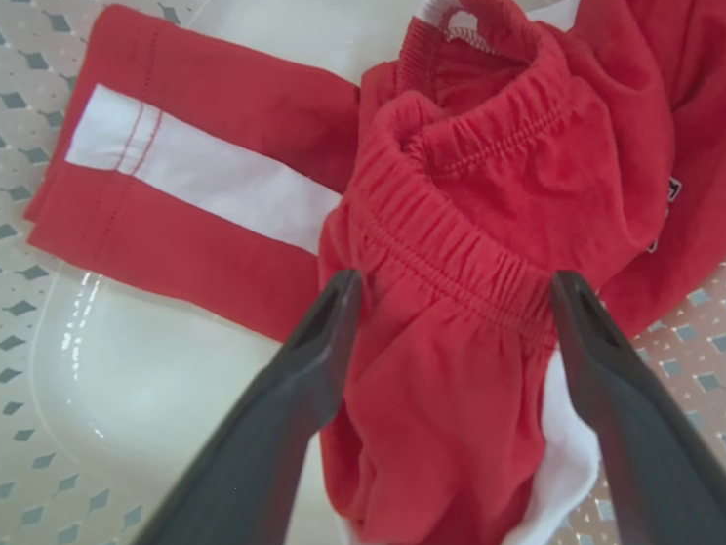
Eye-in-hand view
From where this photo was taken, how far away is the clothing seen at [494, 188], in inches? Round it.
5

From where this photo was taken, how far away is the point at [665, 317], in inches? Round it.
5

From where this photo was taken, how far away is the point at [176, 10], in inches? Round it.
7

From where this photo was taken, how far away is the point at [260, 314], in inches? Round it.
7

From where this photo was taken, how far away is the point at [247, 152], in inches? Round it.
7

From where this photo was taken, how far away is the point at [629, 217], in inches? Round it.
5

